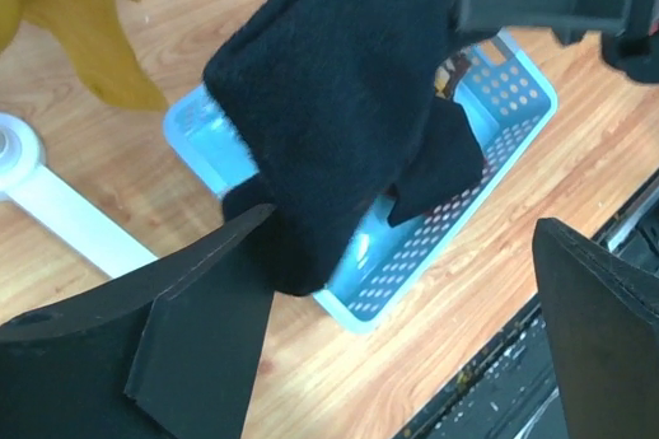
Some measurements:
Q1. what's the side-to-side gap from the fingers to the dark sock at pixel (321, 74)
(in millimeters) Tell me briefly.
A1. 17 millimeters left, roughly.

Q2. Depth to the dark sock at pixel (321, 74), please. (in millimeters) Tell me briefly.
A2. 114 millimeters, roughly.

